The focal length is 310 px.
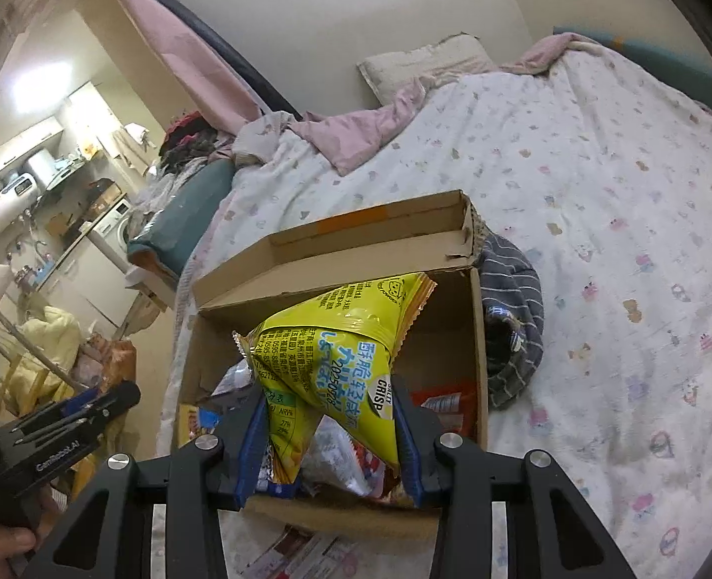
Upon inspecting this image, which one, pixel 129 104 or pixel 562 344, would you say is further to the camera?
pixel 129 104

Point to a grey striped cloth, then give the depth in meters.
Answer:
(511, 323), 0.237 meters

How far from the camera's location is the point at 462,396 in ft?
0.709

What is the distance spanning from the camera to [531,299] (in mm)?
261

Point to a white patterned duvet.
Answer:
(591, 222)

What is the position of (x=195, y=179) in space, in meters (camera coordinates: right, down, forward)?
(-0.411, -0.295, 0.692)

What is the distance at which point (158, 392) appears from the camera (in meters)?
1.281

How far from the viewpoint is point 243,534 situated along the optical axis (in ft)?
0.761

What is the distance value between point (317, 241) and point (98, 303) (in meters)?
2.509

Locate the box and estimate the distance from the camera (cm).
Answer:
(341, 242), 42.1 cm

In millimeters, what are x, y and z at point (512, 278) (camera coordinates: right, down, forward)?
(154, -12, 274)

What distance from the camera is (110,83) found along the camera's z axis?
1808 millimetres

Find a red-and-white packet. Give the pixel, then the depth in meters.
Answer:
(301, 568), 0.186 meters

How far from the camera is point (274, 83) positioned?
1.289 metres

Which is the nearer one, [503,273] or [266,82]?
[503,273]

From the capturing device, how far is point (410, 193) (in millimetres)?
516

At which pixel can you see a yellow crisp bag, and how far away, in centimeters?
[336,343], 9.6 centimeters

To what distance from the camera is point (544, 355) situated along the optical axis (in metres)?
0.254

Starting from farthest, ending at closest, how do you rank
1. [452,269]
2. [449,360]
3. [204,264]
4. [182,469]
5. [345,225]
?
[204,264] > [345,225] > [449,360] > [452,269] > [182,469]

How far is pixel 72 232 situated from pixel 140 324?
1.190 metres

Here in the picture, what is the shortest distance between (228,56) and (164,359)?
5.103 ft

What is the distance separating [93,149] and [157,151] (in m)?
0.707
